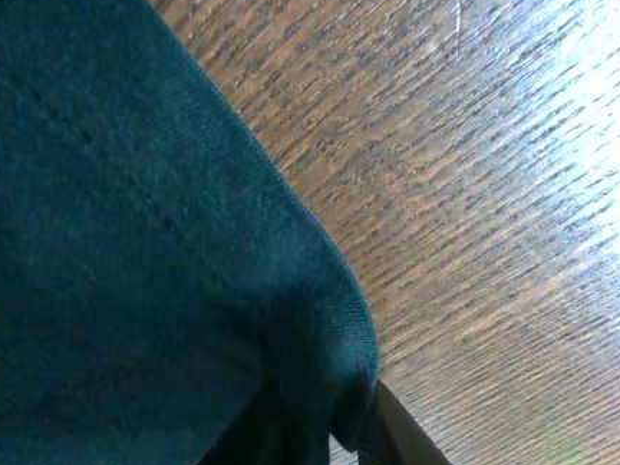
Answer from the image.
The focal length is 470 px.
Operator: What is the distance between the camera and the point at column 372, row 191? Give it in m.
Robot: about 0.073m
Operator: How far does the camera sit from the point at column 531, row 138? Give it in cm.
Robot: about 6.8cm
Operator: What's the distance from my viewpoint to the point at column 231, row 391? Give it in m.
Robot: about 0.094m
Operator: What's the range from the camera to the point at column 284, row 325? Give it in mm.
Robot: about 85mm
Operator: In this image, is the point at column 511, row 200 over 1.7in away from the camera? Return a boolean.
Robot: true
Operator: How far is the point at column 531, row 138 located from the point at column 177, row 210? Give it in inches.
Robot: about 2.2in
